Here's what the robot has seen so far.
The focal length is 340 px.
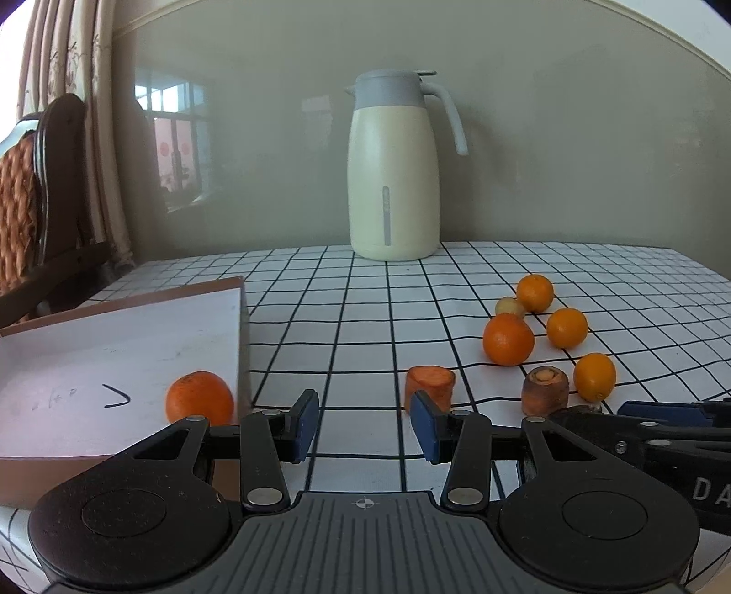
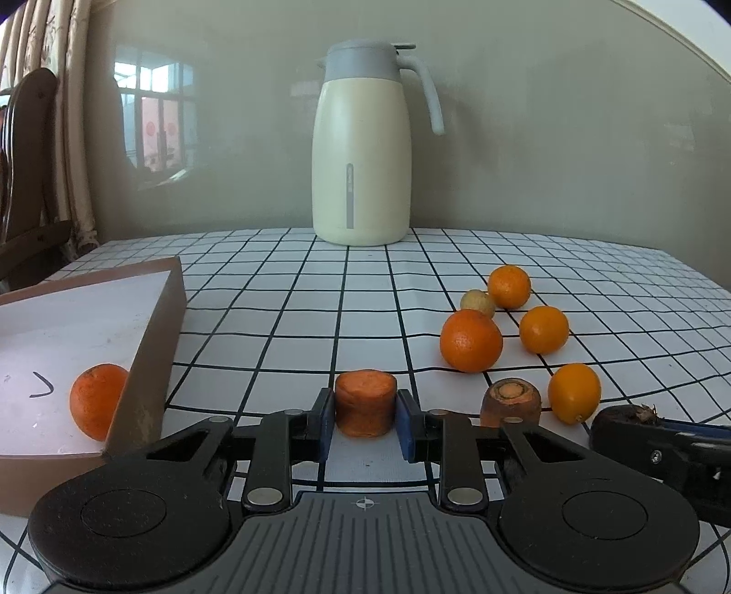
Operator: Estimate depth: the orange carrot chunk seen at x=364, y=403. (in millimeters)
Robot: 139 millimeters.
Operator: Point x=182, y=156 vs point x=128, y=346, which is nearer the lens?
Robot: Point x=128, y=346.
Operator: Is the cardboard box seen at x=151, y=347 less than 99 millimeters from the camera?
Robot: No.
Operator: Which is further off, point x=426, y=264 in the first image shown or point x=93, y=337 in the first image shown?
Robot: Point x=426, y=264 in the first image shown.
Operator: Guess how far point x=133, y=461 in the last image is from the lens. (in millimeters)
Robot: 62 millimeters.
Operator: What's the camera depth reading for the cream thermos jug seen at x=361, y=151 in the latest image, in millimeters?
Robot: 372 millimeters.
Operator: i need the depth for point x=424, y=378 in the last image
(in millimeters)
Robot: 198 millimeters.
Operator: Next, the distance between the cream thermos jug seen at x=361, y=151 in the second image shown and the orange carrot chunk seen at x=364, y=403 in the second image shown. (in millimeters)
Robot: 327 millimeters.
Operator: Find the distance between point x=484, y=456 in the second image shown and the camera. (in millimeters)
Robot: 89 millimeters.
